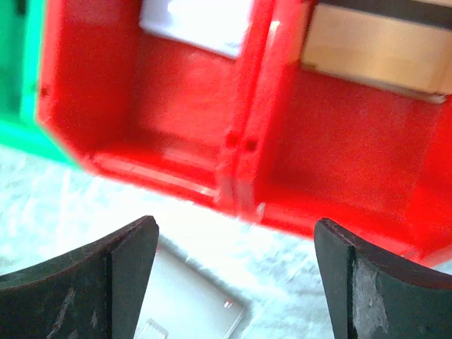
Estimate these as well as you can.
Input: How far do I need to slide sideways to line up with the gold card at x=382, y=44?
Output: From here, 87 mm to the right.
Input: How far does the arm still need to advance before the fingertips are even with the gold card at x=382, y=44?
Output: Roughly 107 mm.
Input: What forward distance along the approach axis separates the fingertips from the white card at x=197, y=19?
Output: Roughly 132 mm.
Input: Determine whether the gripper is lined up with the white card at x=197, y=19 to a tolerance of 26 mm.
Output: no
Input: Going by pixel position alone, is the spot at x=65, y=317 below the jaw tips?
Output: Yes.
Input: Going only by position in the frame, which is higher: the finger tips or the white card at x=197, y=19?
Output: In the frame, the white card at x=197, y=19 appears higher than the finger tips.
